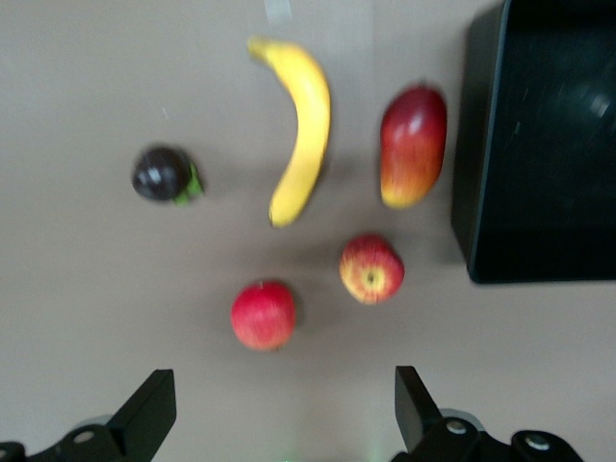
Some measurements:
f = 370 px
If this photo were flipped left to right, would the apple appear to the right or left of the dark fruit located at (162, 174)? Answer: left
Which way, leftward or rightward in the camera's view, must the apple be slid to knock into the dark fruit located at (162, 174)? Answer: leftward
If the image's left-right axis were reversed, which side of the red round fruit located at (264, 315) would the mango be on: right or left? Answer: left
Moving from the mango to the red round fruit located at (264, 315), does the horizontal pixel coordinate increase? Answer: no
